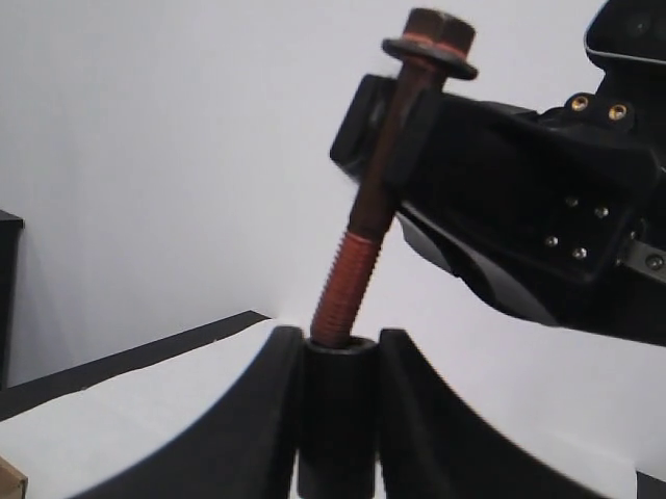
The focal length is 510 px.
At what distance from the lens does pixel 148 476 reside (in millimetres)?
61

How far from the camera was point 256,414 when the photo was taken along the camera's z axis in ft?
0.258

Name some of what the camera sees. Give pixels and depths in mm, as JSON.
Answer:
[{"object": "copper-coloured hex-head bolt", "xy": [354, 270], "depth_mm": 114}, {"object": "black cylindrical sleeve", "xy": [335, 417], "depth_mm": 102}]

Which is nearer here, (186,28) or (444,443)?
(444,443)

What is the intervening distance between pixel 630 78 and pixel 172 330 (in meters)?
1.058

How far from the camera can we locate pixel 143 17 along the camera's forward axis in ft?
3.425

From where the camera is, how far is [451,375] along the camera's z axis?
2.640 feet

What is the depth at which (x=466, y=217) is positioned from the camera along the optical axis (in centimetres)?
11.6

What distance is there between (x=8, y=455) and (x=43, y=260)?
3.035 ft

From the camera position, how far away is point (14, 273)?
1.355 meters

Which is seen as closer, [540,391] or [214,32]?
[540,391]

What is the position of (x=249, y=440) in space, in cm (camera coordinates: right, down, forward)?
(-1.2, 2.9, 7.1)

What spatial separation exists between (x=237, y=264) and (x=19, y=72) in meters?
0.795

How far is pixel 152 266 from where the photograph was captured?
110.6cm

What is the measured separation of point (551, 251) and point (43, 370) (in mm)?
1495

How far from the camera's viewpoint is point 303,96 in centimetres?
87.8

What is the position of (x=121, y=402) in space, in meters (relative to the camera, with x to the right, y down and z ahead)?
(-0.248, 0.206, 0.606)

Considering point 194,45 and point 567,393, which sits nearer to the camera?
point 567,393
